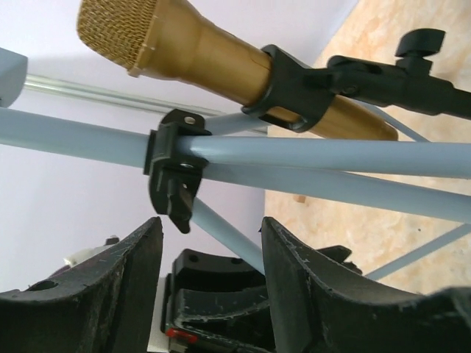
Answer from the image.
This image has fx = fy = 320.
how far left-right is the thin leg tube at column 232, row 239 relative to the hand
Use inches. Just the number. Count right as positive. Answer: 0.5
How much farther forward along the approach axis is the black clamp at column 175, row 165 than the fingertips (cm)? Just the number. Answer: 3.5
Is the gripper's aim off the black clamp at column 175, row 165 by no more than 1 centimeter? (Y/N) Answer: N.
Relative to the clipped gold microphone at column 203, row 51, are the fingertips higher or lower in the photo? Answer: Lower.
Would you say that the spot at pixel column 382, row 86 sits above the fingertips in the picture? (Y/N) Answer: Y.
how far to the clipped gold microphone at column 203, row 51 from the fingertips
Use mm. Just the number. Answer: 89
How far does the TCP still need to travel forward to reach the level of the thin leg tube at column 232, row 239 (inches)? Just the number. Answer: 0.8
